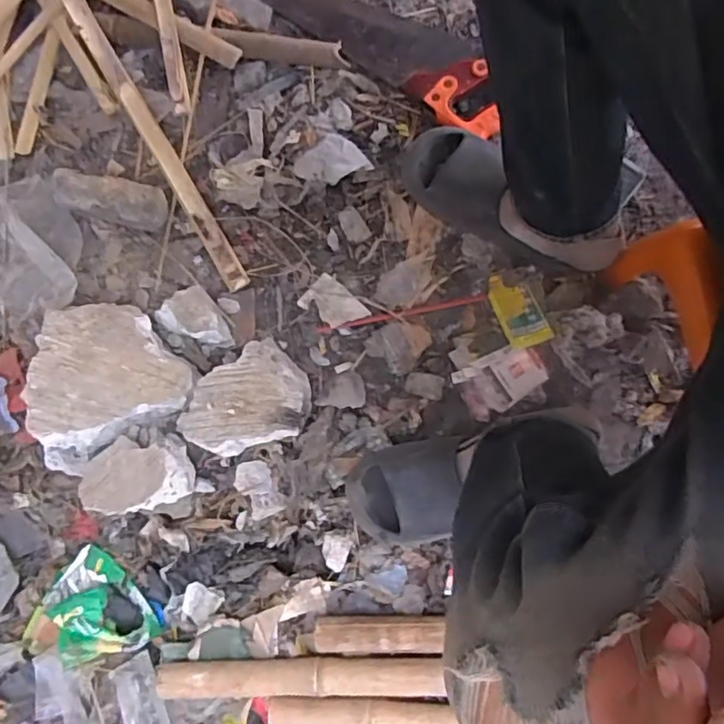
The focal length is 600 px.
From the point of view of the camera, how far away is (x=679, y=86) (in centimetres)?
43.7

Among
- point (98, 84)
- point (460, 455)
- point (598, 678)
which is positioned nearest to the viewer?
point (598, 678)

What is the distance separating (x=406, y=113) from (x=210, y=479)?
57.8cm

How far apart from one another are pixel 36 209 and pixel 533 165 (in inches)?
26.96

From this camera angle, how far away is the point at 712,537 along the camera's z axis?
281mm

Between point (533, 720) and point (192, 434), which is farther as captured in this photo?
point (192, 434)

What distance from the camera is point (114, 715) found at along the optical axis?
2.486 feet

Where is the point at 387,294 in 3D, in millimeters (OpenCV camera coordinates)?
(34, -90, 794)

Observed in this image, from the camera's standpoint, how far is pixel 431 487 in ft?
2.319

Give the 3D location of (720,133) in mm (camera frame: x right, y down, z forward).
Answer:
(265, -169, 442)

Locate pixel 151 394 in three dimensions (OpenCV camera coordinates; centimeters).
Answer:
(-27.6, 4.2, 78.5)

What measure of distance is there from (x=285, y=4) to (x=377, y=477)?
0.684 m

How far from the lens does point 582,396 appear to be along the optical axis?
0.767 metres

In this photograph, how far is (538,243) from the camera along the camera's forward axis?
736 mm

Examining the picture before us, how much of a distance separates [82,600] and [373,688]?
0.399 meters

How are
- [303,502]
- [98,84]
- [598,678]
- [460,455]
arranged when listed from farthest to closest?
[98,84] → [303,502] → [460,455] → [598,678]

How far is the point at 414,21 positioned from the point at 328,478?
0.668 meters

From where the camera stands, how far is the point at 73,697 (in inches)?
30.92

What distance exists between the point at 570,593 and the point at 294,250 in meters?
0.653

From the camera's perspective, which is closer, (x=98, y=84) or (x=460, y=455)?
(x=460, y=455)

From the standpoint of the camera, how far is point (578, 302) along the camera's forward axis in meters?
0.766

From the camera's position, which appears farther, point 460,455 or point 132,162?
point 132,162

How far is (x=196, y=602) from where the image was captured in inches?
30.79
